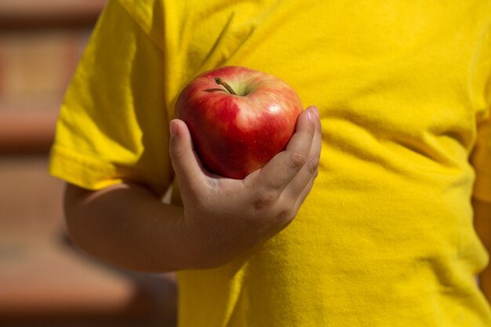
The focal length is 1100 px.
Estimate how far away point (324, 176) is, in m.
0.696
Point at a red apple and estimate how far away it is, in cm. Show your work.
Pixel: (238, 118)
Edges: (178, 118), (297, 116)
Span in pixels = √((297 − 178)² + (118 − 116)²) = 119 px
Actual span ≈ 7.0 cm
Distance from the camera = focal length × actual span ÷ span in pixels = 1100 × 7.0 ÷ 119 = 64.7 cm
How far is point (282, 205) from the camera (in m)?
0.636
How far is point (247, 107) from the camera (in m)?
0.645
